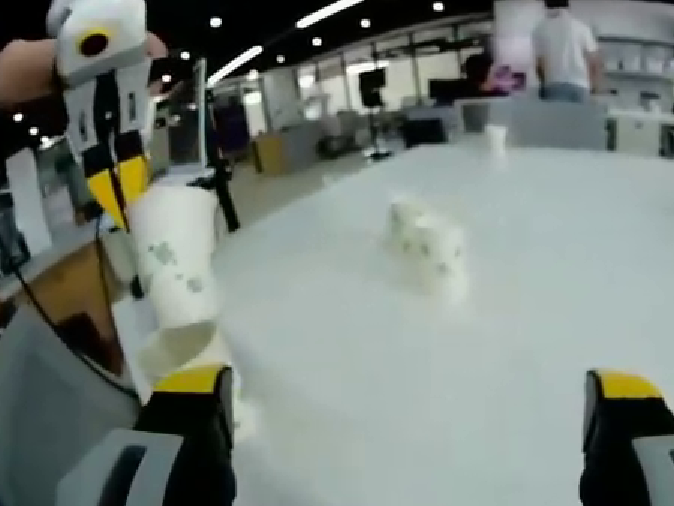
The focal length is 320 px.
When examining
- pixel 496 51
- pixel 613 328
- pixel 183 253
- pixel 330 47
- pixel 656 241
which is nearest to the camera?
pixel 183 253

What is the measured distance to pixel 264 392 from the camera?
27.6 cm

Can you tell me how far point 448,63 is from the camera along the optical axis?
4.419m

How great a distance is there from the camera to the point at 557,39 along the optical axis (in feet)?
4.733

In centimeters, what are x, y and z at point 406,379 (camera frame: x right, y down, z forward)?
(5.5, 10.9, 25.1)

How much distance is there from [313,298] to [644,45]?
5113 millimetres

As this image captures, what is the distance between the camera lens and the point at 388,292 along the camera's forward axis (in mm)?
374

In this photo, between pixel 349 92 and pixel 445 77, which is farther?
pixel 349 92

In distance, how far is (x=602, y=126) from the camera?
2.394ft

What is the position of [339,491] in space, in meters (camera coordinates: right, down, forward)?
(-0.009, 0.163, 0.173)

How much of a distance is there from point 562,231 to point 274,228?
1.818 ft

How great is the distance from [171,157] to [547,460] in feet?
3.297

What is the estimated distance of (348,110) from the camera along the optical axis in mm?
5153

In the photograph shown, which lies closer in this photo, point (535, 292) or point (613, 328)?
point (613, 328)

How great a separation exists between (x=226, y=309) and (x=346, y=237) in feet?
0.779

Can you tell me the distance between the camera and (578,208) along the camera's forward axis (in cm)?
43.1

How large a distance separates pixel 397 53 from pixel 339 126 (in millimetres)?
1703

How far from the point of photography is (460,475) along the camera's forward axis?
160 mm

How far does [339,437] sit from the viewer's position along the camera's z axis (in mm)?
215

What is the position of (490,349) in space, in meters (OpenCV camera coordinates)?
(0.132, 0.089, 0.250)

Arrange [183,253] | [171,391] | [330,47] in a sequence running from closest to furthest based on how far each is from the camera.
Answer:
[171,391]
[183,253]
[330,47]

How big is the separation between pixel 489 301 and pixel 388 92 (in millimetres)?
5499
